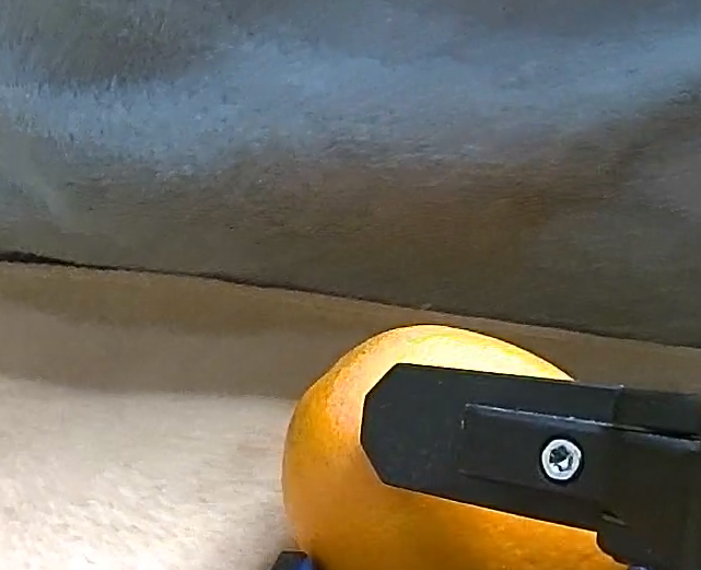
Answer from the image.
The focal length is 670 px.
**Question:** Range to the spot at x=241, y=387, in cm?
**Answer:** 19.1 centimeters

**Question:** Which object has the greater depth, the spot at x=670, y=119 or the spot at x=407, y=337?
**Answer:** The spot at x=670, y=119

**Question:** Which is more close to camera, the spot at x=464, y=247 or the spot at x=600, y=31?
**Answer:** The spot at x=600, y=31

